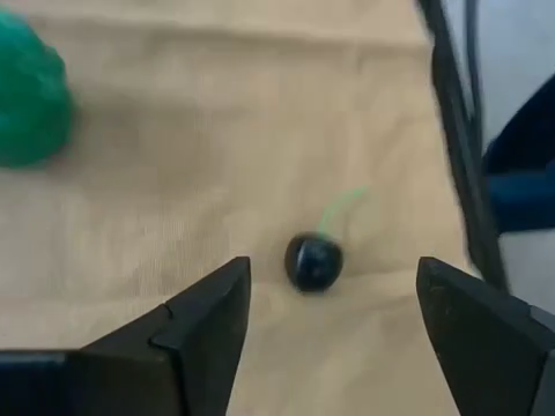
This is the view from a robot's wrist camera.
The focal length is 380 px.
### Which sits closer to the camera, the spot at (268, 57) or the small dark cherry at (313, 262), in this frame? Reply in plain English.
Looking at the spot at (268, 57) and the small dark cherry at (313, 262), what sits nearer the lens is the small dark cherry at (313, 262).

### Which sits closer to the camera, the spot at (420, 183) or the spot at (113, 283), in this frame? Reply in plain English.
Looking at the spot at (420, 183) and the spot at (113, 283), what sits nearer the lens is the spot at (113, 283).

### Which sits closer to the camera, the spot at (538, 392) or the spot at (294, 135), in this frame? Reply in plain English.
Looking at the spot at (538, 392) and the spot at (294, 135), what sits nearer the lens is the spot at (538, 392).

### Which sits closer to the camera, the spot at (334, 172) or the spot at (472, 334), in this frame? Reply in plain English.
Looking at the spot at (334, 172) and the spot at (472, 334), what sits nearer the lens is the spot at (472, 334).

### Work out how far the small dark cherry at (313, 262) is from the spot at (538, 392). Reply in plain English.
A string stretched from the small dark cherry at (313, 262) to the spot at (538, 392) would measure 3.8 inches.

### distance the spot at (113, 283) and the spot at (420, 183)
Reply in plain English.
The distance from the spot at (113, 283) to the spot at (420, 183) is 5.6 inches.

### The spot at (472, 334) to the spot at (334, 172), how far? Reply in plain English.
As the crow flies, the spot at (472, 334) to the spot at (334, 172) is 4.2 inches.

